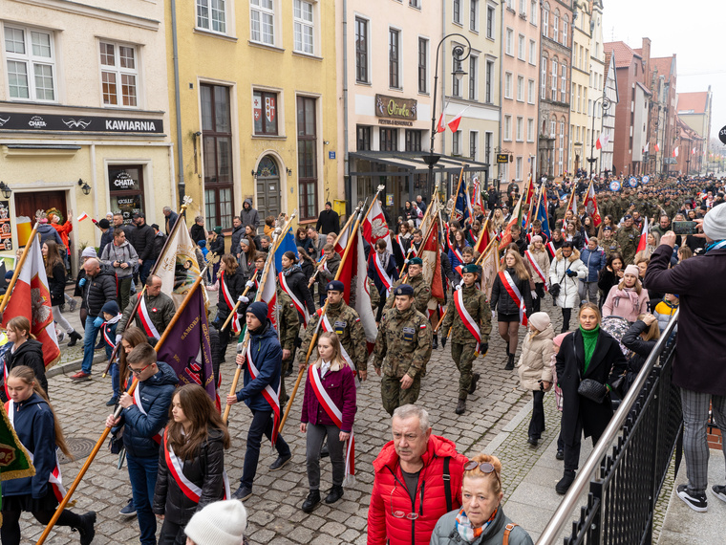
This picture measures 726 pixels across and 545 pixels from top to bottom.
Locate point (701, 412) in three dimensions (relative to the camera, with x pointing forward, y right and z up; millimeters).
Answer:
(4456, 2273, -939)

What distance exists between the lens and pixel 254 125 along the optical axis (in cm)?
2166

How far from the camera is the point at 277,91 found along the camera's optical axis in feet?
73.2

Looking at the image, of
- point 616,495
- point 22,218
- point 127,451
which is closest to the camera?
point 616,495

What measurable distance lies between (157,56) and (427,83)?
16711mm

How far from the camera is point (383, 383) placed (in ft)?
25.5

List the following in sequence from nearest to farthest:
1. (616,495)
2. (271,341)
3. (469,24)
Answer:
(616,495) → (271,341) → (469,24)

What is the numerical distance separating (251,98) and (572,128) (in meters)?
43.0

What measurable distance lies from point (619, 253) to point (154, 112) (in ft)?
40.7

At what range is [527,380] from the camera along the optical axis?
24.7 ft

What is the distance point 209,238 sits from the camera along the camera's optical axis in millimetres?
18196

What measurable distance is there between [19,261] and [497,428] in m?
5.86

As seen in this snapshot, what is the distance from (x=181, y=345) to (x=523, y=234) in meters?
12.1

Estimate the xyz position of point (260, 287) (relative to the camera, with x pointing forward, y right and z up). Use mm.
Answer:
(8043, -1236, -178)

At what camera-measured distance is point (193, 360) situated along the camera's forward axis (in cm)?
657

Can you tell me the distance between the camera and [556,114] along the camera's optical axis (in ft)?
171

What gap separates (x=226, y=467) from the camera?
7092 mm

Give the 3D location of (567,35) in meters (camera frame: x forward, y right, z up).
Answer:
(53.85, 16.59, 19.14)

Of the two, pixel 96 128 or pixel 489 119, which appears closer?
pixel 96 128

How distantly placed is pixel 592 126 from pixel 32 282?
61846 millimetres

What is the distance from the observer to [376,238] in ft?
42.3

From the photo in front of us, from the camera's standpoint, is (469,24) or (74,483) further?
(469,24)

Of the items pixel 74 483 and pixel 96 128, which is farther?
pixel 96 128
